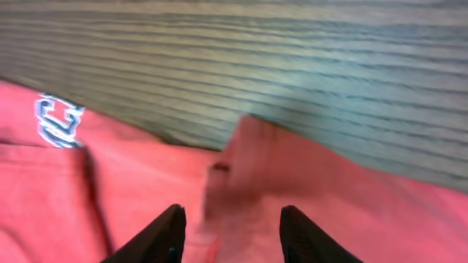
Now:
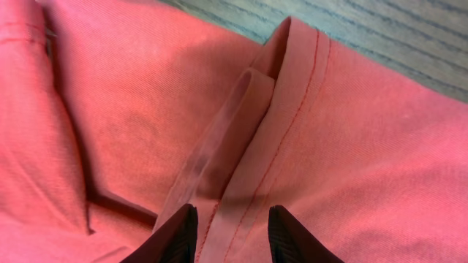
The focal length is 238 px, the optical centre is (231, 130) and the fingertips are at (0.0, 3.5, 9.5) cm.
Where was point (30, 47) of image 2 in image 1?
[74, 178]
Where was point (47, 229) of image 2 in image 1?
out of view
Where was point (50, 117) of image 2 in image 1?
[85, 222]
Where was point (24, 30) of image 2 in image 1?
[70, 169]
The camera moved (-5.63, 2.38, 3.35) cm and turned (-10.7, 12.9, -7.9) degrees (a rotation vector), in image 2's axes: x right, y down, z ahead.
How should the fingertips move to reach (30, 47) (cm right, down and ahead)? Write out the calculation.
Same point in image 1: (74, 178)
Lens distortion: small
Corrected for the turn = (74, 178) rotated by (10.7, -12.9, 7.9) degrees = (-18, 108)
Shift in y = 108 - 47 = 61 px
Pixels from centre = 108 - 130 = -22 px
Depth = (focal length × move down - pixels from centre × move ahead) / shift = (238 × 2.38 - (-22) × 3.35) / 61 = (566.44 - (-73.7)) / 61 = 640.14 / 61 = 10.5 cm
Right of the camera = (x - centre x) × depth / focal length = (30 - 231) × 10.5 / 238 = -8.9 cm
Down from the camera = (y - centre y) × depth / focal length = (47 - 130) × 10.5 / 238 = -3.7 cm
Offset = (right, down, depth) - fingertips = (-8.9, -3.7, 10.5) - (0.0, 3.5, 9.5) = (-8.9, -7.2, 1.0) cm
Is that point where the fingertips would close? no
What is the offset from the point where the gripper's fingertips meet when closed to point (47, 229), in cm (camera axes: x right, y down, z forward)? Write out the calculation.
Same point in image 1: out of view, so can't triangulate
Estimated depth ≈ 11.2 cm
Right of the camera = (x - centre x) × depth / focal length = (47 - 231) × 11.2 / 238 = -8.7 cm
Down from the camera = (y - centre y) × depth / focal length = (229 - 130) × 11.2 / 238 = 4.7 cm
Offset = (right, down, depth) - fingertips = (-8.7, 4.7, 11.2) - (0.0, 3.5, 9.5) = (-8.7, 1.2, 1.7) cm
Is that point where the fingertips would close? no
